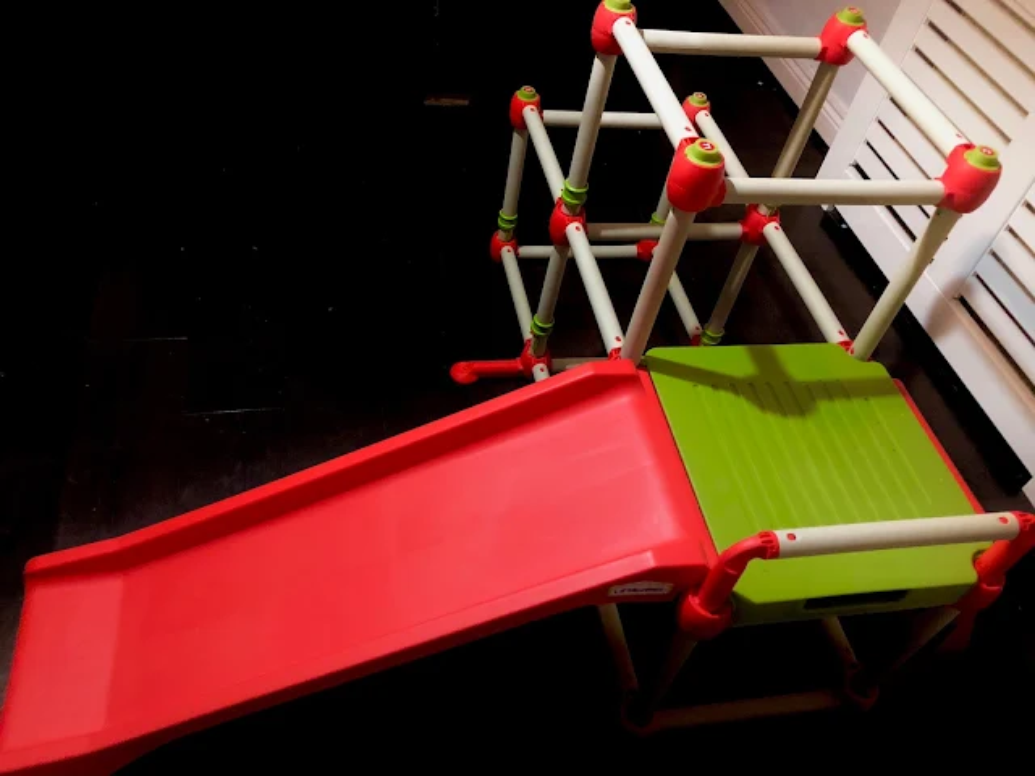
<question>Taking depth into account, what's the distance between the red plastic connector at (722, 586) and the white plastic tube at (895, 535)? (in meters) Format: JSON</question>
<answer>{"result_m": 0.243}</answer>
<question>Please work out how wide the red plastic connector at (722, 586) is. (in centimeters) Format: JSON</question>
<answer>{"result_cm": 4.2}</answer>
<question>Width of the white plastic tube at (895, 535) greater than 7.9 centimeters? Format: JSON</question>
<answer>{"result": false}</answer>
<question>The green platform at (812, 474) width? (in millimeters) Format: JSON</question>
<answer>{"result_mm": 406}</answer>
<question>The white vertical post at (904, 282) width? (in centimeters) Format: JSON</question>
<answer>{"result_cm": 3.5}</answer>
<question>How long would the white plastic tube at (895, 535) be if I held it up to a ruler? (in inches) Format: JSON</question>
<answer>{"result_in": 12.6}</answer>
